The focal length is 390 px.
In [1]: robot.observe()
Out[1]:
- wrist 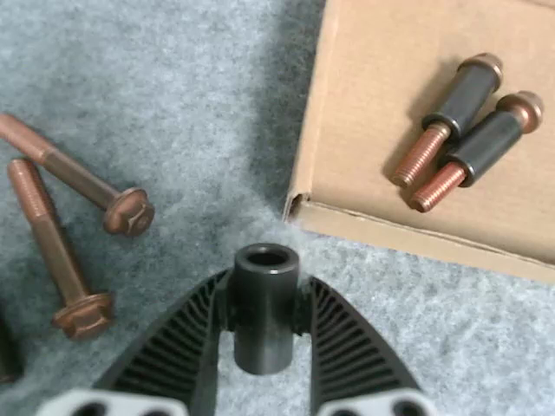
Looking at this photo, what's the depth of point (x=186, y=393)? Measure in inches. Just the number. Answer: 3.1
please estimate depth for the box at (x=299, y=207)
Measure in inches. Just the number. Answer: 5.2
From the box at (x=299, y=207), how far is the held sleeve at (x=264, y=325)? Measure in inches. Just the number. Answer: 1.6
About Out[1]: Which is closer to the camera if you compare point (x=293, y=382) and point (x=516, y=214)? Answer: point (x=293, y=382)
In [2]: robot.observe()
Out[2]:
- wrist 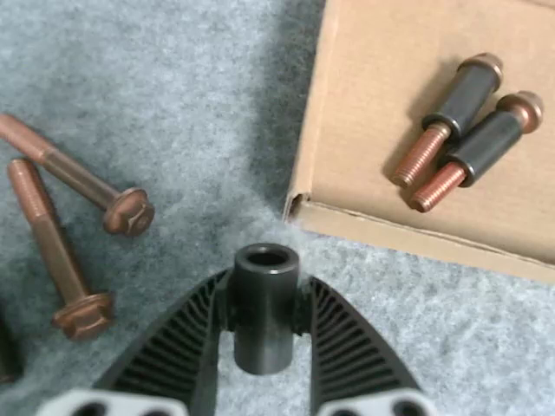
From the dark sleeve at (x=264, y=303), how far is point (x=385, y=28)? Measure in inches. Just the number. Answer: 6.0
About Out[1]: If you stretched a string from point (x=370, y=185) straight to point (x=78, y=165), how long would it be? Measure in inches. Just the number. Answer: 4.6
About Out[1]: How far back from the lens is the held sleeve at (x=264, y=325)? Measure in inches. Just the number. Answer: 4.5
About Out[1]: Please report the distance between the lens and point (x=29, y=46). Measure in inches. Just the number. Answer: 6.7
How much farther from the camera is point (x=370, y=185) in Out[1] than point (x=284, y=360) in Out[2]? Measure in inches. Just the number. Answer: 1.8
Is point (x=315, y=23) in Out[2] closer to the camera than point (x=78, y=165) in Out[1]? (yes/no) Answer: no
